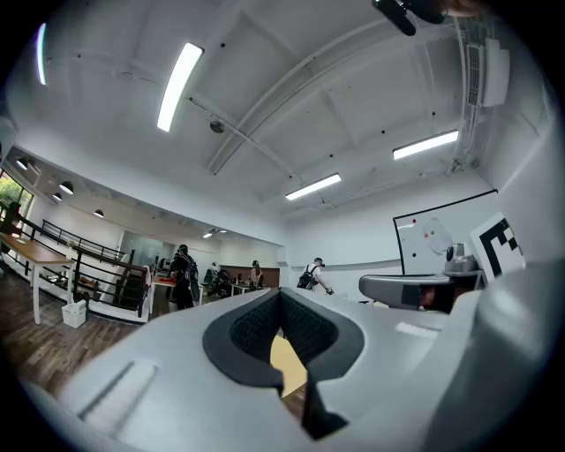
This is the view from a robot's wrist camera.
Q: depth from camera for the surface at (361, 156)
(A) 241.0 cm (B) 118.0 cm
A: (A) 241.0 cm
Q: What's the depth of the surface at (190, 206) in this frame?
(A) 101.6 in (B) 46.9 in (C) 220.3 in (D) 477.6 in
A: (A) 101.6 in
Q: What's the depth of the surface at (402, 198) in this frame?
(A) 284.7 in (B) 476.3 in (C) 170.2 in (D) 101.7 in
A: (D) 101.7 in
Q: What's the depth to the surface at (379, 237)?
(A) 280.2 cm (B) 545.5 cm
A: (A) 280.2 cm
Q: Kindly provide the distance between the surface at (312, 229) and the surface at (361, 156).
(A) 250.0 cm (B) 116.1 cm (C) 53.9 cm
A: (A) 250.0 cm
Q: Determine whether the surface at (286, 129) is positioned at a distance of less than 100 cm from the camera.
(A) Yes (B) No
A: (B) No
